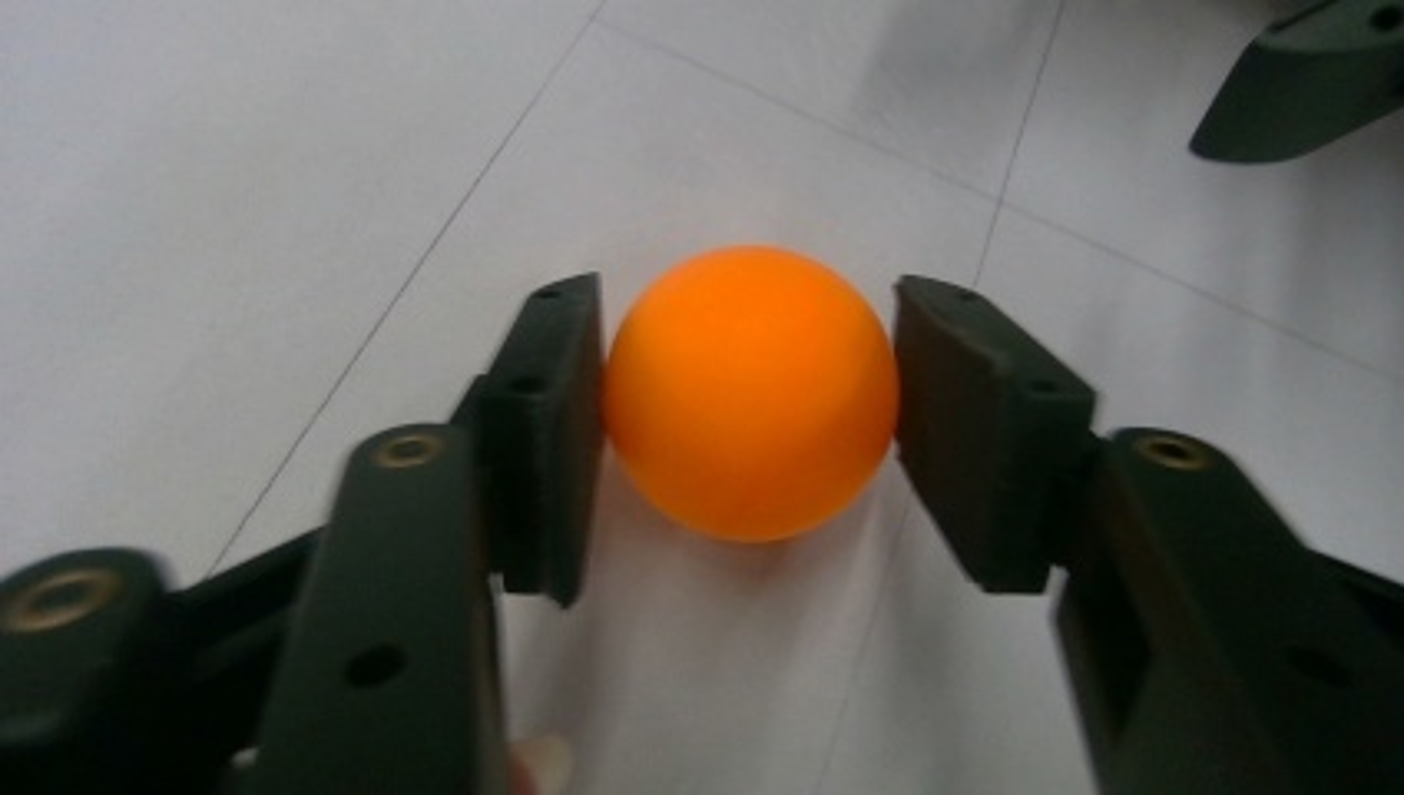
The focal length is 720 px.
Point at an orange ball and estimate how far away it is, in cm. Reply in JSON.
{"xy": [753, 366], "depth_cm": 8.7}
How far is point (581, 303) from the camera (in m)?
0.099
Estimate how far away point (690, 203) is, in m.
0.136
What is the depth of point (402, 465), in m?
0.073
